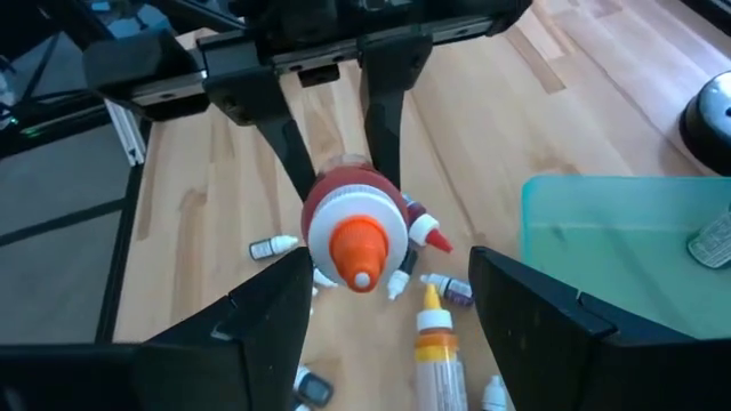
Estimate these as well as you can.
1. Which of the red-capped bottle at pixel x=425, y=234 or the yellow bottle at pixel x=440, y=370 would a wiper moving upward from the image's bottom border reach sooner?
the yellow bottle
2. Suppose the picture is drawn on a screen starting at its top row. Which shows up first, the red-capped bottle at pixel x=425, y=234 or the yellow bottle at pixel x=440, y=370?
the red-capped bottle
